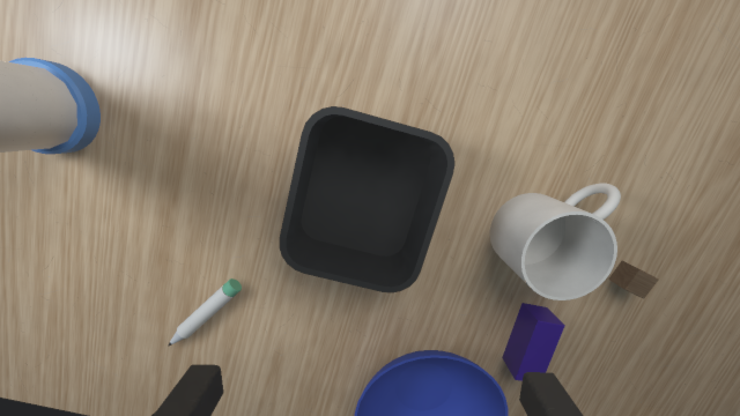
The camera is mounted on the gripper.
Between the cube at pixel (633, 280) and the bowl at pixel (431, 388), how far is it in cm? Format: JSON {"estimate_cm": 26.8}
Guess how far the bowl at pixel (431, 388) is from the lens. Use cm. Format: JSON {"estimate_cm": 42.3}
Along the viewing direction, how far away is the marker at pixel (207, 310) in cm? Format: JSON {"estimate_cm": 37.5}
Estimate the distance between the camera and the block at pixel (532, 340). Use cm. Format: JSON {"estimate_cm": 36.6}
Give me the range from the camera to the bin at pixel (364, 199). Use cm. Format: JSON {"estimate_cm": 36.0}
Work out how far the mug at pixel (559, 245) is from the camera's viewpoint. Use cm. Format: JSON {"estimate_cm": 37.5}
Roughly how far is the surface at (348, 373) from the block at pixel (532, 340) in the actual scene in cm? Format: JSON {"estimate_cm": 22.5}
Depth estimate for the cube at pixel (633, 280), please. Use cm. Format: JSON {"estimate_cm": 36.2}
